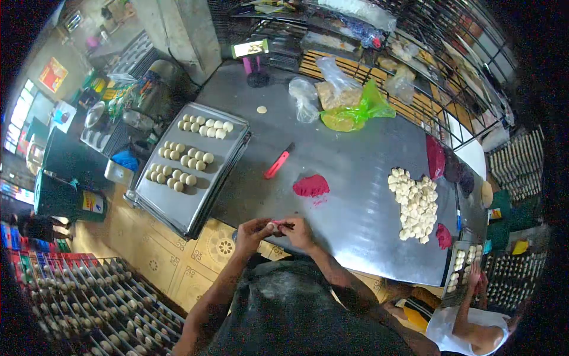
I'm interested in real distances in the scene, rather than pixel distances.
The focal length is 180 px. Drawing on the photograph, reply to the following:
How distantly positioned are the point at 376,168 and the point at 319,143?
0.27 m

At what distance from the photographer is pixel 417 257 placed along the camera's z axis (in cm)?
58.9

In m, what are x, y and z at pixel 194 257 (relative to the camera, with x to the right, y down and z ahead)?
(-0.700, 0.643, 1.333)

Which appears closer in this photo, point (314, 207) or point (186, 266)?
point (314, 207)

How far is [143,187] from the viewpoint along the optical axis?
0.58m

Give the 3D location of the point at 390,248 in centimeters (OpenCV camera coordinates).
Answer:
(47.4, 28.2, 61.7)

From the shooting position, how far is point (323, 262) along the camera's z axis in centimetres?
43.9

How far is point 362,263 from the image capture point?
60.8cm

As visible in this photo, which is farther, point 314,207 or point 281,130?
point 281,130

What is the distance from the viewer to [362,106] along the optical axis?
0.68 m

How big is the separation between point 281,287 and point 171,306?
4.974ft

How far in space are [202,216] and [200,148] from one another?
0.838 feet

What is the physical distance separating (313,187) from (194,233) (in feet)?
1.58

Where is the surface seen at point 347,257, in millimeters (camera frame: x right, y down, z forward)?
(271, 293, 620)

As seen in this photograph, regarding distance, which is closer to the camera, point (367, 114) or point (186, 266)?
point (367, 114)

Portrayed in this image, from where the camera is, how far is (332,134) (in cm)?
73.3

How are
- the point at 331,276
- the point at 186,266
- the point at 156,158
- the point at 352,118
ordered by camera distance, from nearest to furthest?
1. the point at 331,276
2. the point at 156,158
3. the point at 352,118
4. the point at 186,266

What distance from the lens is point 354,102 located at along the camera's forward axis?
2.288 feet

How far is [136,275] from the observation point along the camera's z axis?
1.22 metres

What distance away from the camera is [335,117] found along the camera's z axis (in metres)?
0.69

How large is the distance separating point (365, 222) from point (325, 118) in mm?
448

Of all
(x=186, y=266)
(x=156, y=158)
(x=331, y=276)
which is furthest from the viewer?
(x=186, y=266)

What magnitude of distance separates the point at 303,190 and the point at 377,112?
1.576ft
